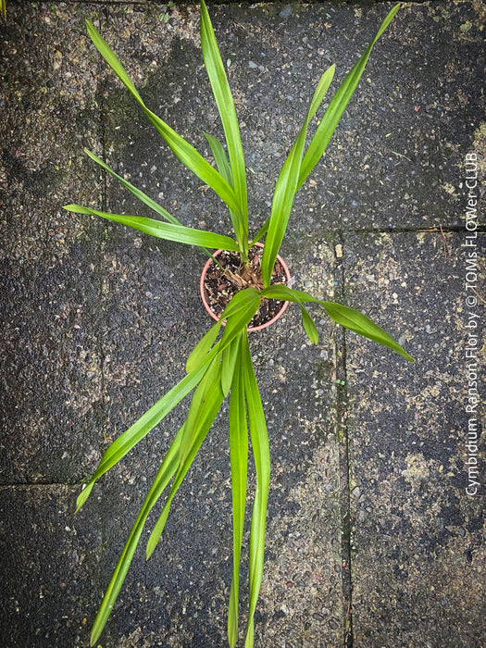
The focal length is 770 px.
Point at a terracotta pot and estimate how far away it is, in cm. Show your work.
Location: (217, 317)
Endpoints: (199, 282), (288, 302)
Size in the image = √((288 - 199)² + (302 - 282)²) = 91 px
True size ≈ 13.3 cm
Distance from the camera = focal length · true size / size in the image = 770 · 13.3 / 91 = 112.5 cm
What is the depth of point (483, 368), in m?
1.19
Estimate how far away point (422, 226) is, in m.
1.20
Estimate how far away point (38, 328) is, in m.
1.19
